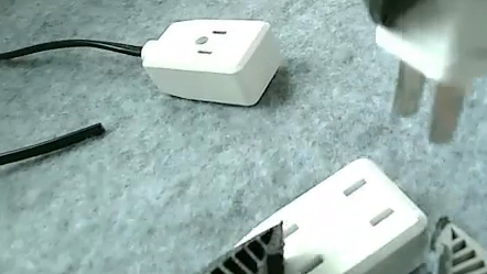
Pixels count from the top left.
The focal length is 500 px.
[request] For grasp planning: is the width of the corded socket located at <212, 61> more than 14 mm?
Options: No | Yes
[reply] Yes
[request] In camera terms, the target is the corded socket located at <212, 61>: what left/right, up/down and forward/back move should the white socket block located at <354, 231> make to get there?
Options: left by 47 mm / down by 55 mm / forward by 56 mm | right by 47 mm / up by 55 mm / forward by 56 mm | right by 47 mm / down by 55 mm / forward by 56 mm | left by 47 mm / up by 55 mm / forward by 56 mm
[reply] left by 47 mm / up by 55 mm / forward by 56 mm
